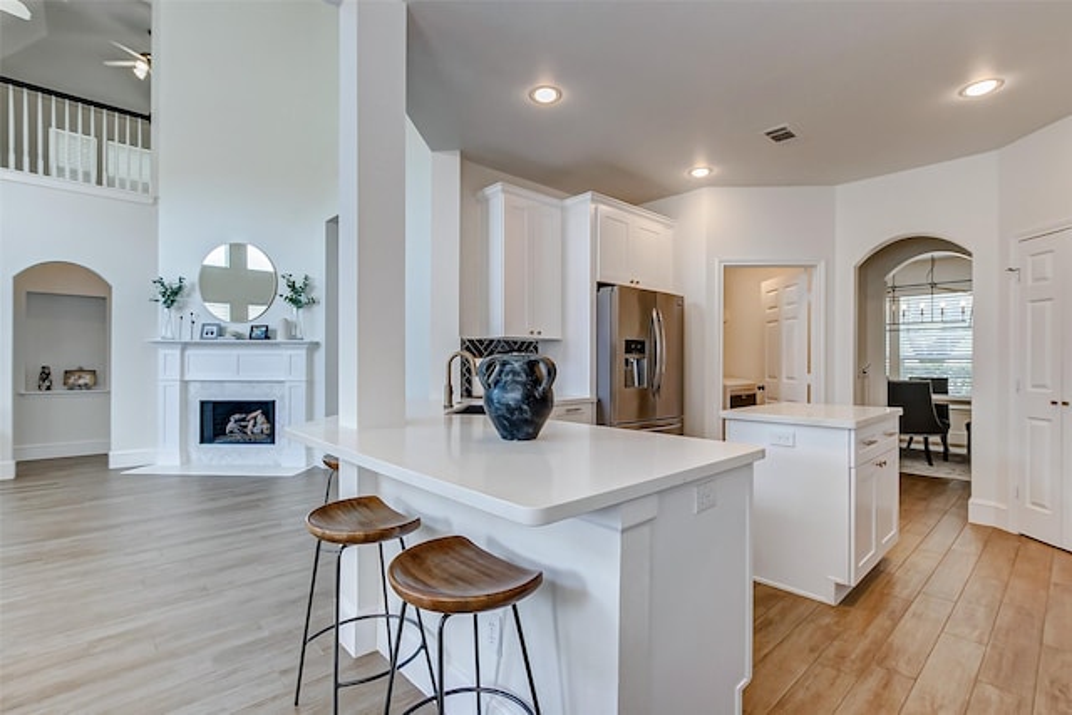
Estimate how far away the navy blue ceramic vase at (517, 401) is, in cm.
165.1
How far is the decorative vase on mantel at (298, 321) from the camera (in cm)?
577.7
